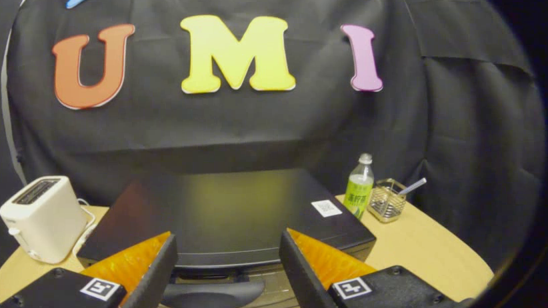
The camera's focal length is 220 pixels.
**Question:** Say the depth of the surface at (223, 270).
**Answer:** 17.0 centimeters

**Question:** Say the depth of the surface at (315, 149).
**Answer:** 70.8 centimeters

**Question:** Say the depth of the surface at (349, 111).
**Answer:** 71.6 centimeters

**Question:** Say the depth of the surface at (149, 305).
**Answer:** 6.6 centimeters

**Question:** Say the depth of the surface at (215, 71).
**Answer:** 57.3 centimeters

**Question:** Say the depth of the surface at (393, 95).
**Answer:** 79.0 centimeters

